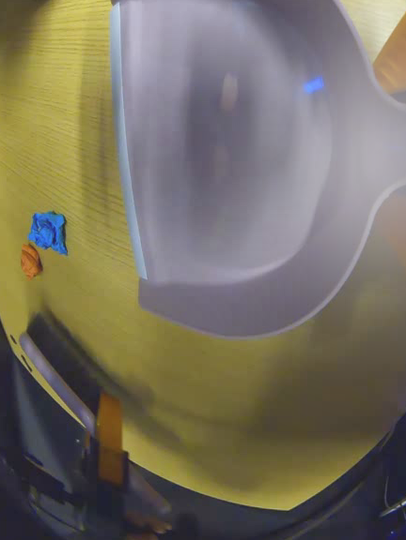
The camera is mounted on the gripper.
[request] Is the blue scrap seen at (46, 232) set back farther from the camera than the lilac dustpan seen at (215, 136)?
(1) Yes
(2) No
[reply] (1) Yes
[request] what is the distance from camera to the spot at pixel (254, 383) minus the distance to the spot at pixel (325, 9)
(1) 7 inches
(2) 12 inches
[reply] (1) 7 inches
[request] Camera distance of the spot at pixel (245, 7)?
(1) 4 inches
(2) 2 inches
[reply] (1) 4 inches
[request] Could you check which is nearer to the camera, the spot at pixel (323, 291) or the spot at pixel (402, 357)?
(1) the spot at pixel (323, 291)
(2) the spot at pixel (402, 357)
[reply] (1) the spot at pixel (323, 291)
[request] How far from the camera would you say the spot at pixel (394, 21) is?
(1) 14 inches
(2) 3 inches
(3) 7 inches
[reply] (2) 3 inches
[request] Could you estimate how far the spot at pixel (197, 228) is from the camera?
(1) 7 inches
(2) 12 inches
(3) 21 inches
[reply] (1) 7 inches
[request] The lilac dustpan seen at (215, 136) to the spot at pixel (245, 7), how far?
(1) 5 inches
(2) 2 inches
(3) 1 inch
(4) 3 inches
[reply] (4) 3 inches
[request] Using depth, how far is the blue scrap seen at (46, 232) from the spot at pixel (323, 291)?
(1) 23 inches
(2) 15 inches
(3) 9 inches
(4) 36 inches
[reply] (3) 9 inches
